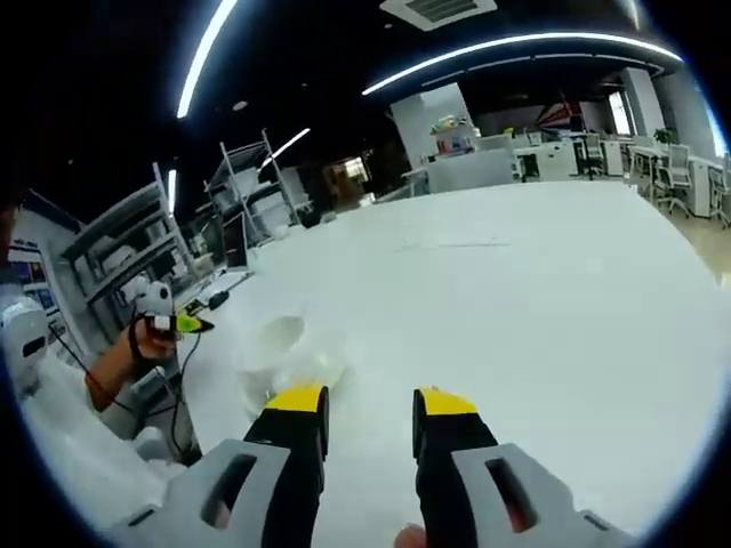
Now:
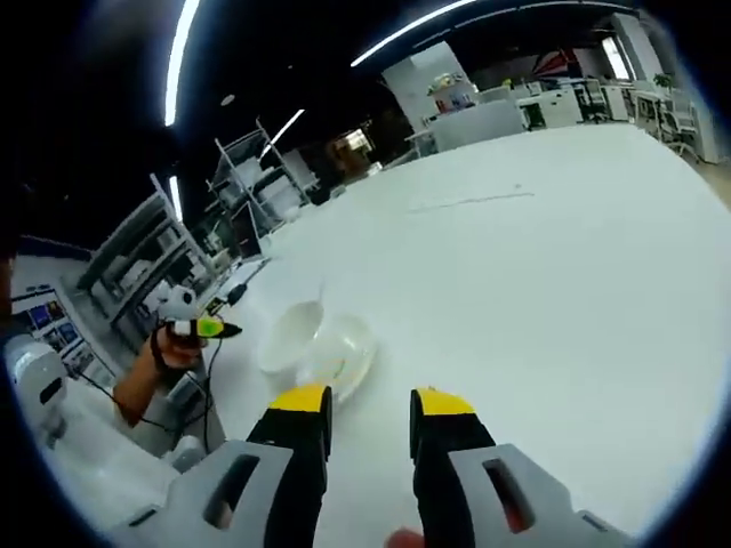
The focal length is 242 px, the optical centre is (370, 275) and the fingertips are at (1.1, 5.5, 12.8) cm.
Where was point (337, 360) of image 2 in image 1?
[307, 377]
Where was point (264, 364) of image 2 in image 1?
[243, 365]
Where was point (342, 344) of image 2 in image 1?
[314, 362]
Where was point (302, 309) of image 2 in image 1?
[283, 322]
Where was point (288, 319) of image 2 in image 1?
[269, 328]
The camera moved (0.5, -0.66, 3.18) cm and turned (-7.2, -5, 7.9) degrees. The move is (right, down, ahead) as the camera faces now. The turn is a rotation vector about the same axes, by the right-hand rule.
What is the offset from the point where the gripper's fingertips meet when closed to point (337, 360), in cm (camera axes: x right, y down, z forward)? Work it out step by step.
In image 1: (307, 377)
Lens distortion: too large to triangulate
Depth by eye ≈ 25.9 cm
Right of the camera ≈ -3.7 cm
Down from the camera ≈ 9.5 cm
From the fingertips = (right, down, depth) − fingertips = (-3.7, 9.5, 25.9) − (1.1, 5.5, 12.8) = (-4.8, 4.0, 13.1) cm
Is that point where the fingertips would close? no
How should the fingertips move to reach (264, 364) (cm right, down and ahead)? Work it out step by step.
In image 1: (243, 365)
Lens distortion: too large to triangulate
Depth by eye ≈ 22.0 cm
Right of the camera ≈ -10.9 cm
Down from the camera ≈ 9.2 cm
From the fingertips = (right, down, depth) − fingertips = (-10.9, 9.2, 22.0) − (1.1, 5.5, 12.8) = (-12.0, 3.7, 9.2) cm
Is that point where the fingertips would close? no
